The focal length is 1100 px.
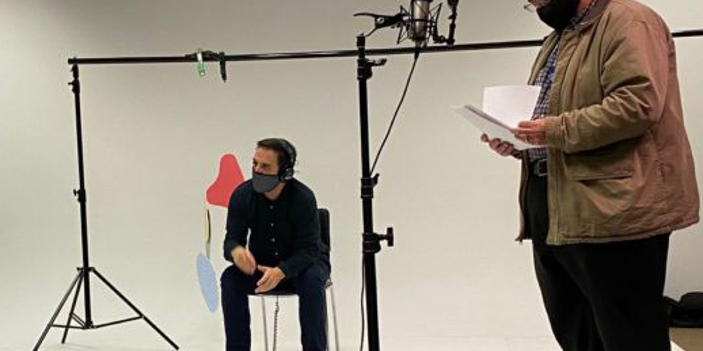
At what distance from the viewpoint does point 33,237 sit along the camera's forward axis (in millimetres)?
7071

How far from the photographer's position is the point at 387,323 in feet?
21.9

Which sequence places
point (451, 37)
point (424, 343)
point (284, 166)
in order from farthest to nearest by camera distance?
point (424, 343), point (284, 166), point (451, 37)

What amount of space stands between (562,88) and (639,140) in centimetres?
26

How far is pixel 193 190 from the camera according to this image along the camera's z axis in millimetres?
6997

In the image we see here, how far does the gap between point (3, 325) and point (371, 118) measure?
2.67m

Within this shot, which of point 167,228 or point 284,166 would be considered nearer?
point 284,166

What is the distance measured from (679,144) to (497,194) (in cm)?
379

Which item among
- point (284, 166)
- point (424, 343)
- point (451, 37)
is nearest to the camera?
point (451, 37)

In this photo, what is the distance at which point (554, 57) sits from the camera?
3328 mm

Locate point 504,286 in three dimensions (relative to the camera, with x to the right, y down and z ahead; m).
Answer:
(0.91, 0.68, 6.81)

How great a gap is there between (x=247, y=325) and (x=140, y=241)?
2089 millimetres

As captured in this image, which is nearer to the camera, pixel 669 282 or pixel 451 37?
pixel 451 37

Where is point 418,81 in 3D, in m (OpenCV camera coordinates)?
(0.40, -0.57, 6.93)

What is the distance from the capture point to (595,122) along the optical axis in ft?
9.76

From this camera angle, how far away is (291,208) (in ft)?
16.8

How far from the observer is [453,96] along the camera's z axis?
689 cm

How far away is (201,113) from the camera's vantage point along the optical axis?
23.0ft

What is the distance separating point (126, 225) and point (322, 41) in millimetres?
1717

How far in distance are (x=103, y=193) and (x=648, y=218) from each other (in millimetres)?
4686

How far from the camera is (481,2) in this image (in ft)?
22.7

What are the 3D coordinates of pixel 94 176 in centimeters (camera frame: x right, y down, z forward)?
(-169, 0, 707)

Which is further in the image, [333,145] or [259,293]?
[333,145]
